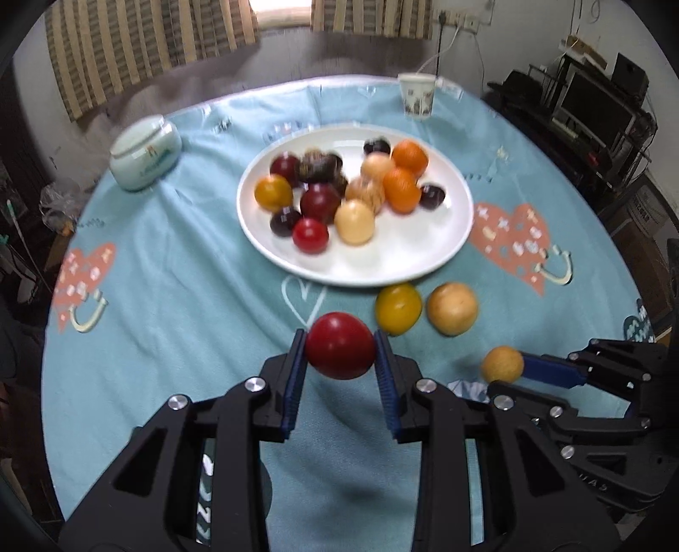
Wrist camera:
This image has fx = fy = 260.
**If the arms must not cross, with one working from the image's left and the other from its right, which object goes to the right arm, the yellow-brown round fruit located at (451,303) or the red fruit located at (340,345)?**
The yellow-brown round fruit

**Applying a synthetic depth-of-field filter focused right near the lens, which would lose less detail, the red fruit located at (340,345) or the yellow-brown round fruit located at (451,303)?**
The red fruit

